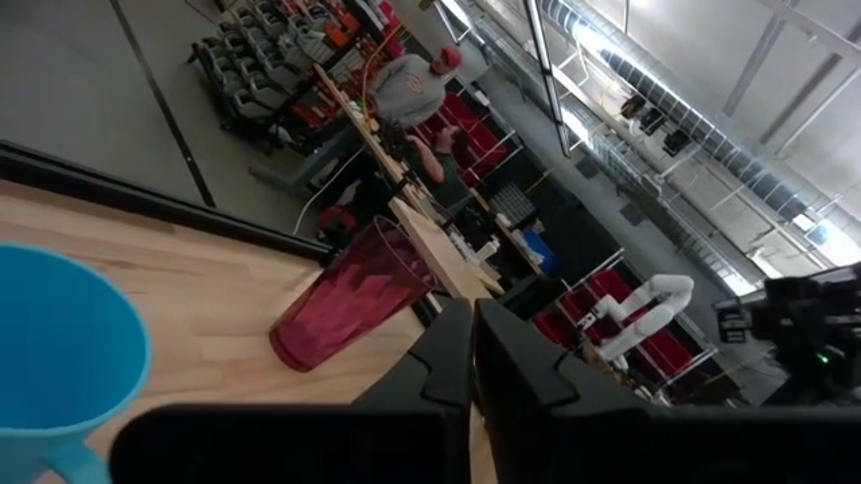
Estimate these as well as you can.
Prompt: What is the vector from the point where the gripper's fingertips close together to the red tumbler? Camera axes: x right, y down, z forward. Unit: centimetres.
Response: (-6.0, 1.0, 28.8)

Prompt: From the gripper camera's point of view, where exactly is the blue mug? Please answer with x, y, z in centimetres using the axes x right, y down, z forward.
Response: (-16.8, 5.2, 20.2)

